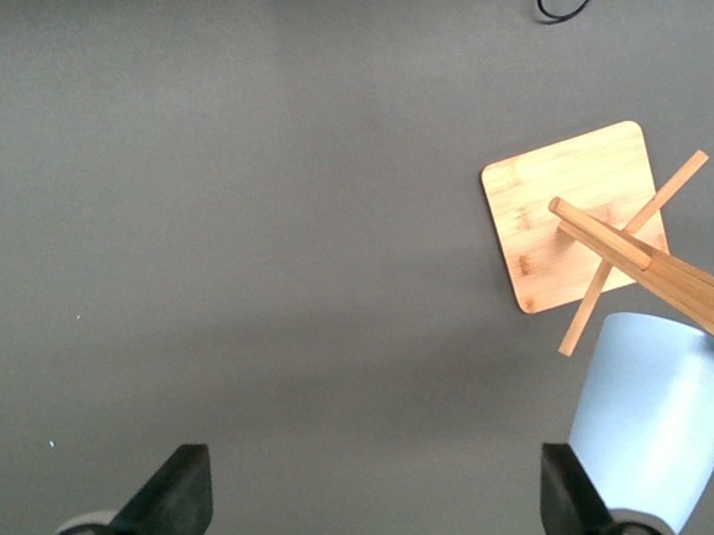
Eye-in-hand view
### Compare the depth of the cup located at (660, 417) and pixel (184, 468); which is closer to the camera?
Pixel (184, 468)

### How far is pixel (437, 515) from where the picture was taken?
65.1 cm

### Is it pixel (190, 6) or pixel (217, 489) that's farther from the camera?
Pixel (217, 489)

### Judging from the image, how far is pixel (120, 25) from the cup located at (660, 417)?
57.0 cm

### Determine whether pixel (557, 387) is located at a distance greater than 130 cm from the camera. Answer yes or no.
No

